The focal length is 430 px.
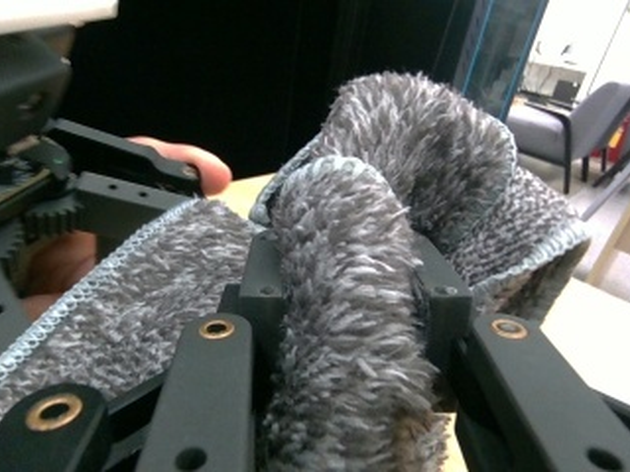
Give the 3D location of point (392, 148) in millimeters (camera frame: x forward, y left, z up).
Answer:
(91, -16, 18)

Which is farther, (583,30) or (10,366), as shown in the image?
(583,30)

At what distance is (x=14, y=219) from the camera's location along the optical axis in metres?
0.119

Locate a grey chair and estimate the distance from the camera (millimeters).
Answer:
(587, 111), 2785 millimeters

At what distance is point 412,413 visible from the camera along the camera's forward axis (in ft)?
0.219

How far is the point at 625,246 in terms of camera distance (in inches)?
56.70

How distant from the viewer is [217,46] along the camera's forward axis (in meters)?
1.148

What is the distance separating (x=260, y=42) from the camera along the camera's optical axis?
4.074 ft

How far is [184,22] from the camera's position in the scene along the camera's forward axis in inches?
41.40

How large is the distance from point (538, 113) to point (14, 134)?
327.6 cm

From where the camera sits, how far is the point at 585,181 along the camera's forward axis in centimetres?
317.1

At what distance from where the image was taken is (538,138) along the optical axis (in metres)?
2.803

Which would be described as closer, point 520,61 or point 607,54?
point 520,61

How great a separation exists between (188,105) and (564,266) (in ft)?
3.905

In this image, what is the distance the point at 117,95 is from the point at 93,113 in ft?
0.231

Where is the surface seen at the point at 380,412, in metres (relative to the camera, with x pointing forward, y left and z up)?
(0.065, -0.010, -0.027)

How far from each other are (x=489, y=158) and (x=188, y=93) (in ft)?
3.853

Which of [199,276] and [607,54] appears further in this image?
[607,54]
